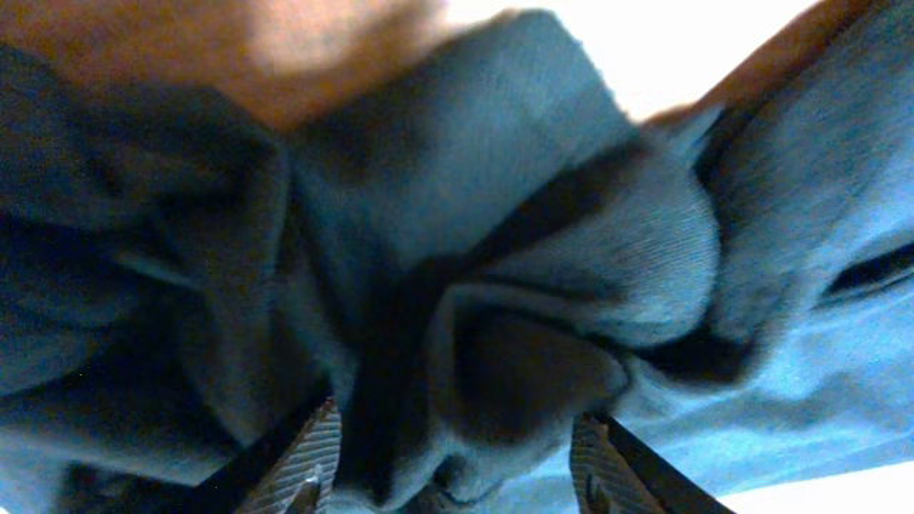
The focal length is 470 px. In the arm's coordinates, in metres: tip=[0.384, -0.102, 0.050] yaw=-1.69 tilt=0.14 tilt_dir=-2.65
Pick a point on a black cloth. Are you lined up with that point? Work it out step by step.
Black cloth: at (452, 259)
Where the gripper would land: (448, 343)
Gap right in the image ≈ 0.002 m
Gap up in the image ≈ 0.016 m
Image right, in the arm's axes = (cos(yaw), sin(yaw)) = (cos(-1.69), sin(-1.69)) = (-0.119, -0.993)
Image up, in the arm's axes = (-sin(yaw), cos(yaw)) = (0.993, -0.119)
Move = gap right * image right + gap up * image up = 0.002 * (-0.119, -0.993) + 0.016 * (0.993, -0.119) = (0.016, -0.004) m
Target = tip + move = (0.384, -0.102) + (0.016, -0.004) = (0.400, -0.106) m
Distance to move = sqrt(0.016^2 + (-0.004)^2) = 0.016 m
Lined up (within 0.02 m)? 0.016 < 0.02, so yes
